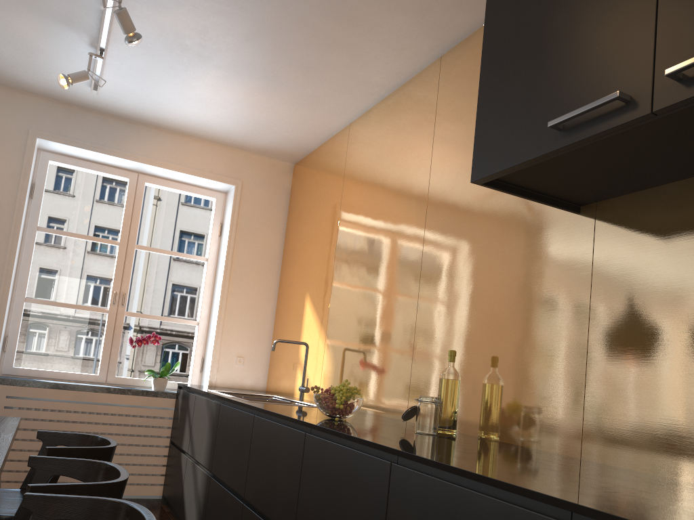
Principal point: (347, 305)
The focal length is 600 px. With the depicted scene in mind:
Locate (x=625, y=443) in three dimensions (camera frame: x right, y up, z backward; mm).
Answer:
(847, -420, -1820)

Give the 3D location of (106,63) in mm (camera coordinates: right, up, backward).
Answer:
(-1462, 1464, -3637)

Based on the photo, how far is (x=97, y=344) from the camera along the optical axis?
5082 cm

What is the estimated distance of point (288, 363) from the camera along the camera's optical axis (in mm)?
4469

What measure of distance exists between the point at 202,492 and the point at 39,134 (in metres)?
2.74

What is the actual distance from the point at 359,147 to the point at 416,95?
668 mm

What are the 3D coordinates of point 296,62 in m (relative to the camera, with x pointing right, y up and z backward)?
(-0.28, 1.37, -3.37)

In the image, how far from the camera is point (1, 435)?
2458 mm

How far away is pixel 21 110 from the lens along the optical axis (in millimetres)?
4169

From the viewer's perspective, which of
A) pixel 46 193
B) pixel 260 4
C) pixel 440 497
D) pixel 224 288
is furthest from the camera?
pixel 46 193

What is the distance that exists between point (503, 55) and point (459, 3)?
1.01 meters

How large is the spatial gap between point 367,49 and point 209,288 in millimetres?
2457

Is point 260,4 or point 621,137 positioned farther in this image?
point 260,4

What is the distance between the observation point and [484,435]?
2394mm

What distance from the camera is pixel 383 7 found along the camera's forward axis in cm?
279

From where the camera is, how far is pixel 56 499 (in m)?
1.61

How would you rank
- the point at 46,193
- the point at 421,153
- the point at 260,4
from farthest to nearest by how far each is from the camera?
1. the point at 46,193
2. the point at 421,153
3. the point at 260,4

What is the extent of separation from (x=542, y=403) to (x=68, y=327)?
53.8 m

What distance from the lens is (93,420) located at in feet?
13.9

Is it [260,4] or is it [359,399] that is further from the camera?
[260,4]

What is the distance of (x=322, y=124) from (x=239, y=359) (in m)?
1.91

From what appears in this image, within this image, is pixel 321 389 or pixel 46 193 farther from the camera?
pixel 46 193

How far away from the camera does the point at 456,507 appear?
1393 mm
